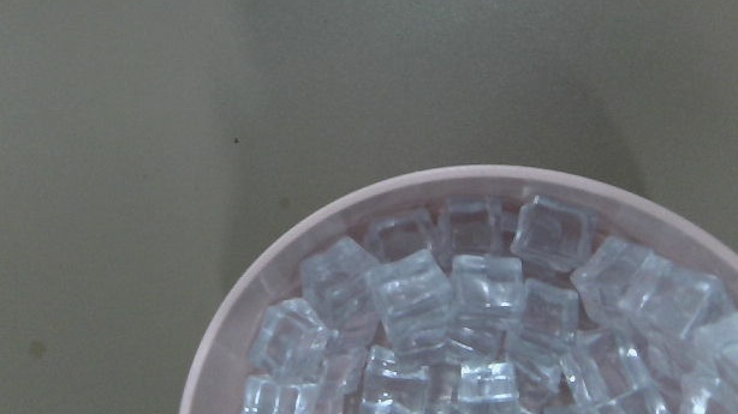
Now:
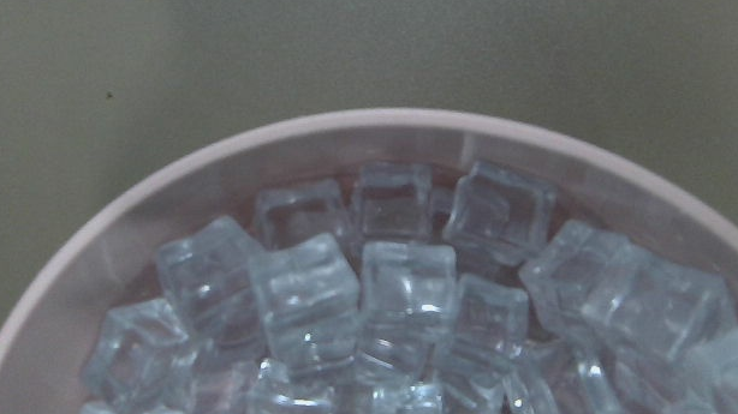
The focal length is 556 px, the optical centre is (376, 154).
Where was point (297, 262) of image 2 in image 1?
[402, 270]
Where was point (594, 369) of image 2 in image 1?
[631, 351]
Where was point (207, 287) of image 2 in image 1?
[337, 290]
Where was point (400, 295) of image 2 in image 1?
[480, 294]
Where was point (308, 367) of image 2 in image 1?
[409, 350]
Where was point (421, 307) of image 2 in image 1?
[496, 303]
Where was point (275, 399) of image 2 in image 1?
[386, 373]
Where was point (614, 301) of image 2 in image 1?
[644, 297]
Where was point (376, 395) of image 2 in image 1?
[463, 370]
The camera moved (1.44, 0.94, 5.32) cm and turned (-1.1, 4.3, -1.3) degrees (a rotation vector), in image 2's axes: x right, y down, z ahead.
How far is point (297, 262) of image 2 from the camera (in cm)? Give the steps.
Same point in image 1: (402, 270)
Lens distortion: small
Without the rotation = (402, 270) rotated by (1.1, -4.3, 1.3) degrees = (358, 259)
Shift in x = 358 − 297 = 61 px
Pixels from centre = 358 − 376 = -18 px
Depth = (focal length × move right − pixels from centre × move ahead) / shift = (556 × 1.44 − (-18) × 5.32) / 61 = (800.64 − (-95.76)) / 61 = 896.4 / 61 = 14.7 cm
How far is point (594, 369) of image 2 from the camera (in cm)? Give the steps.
Same point in image 1: (631, 351)
Lens distortion: small
Without the rotation = (631, 351) rotated by (1.1, -4.3, 1.3) degrees = (576, 338)
Shift in y = 338 − 369 = -31 px
Pixels from centre = 338 − 154 = 184 px
Depth = (focal length × move down − pixels from centre × move ahead) / shift = (556 × 0.94 − 184 × 5.32) / (-31) = (522.64 − 978.88) / (-31) = -456.24 / (-31) = 14.7 cm
